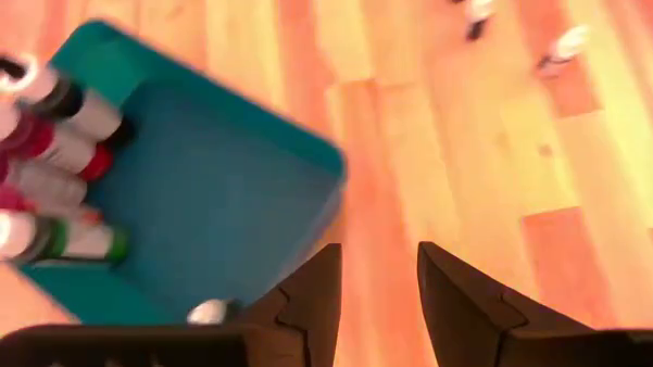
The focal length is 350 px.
For a student exercise: find the displacement, in the gripper frame, from the fingertips to the tall red bottle at (33, 140). In inches, please. Round it. Format: JSON Positive means right and down and forward. -> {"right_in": -9, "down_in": 0, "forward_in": 6}
The whitish cap at (17, 223) on the left side of the tool? Format: JSON -> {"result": true}
how far forward along the gripper's axis is the whitish cap at (17, 223) relative to the finger tips
In inches, please. Round it. Format: JSON -> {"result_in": 4}
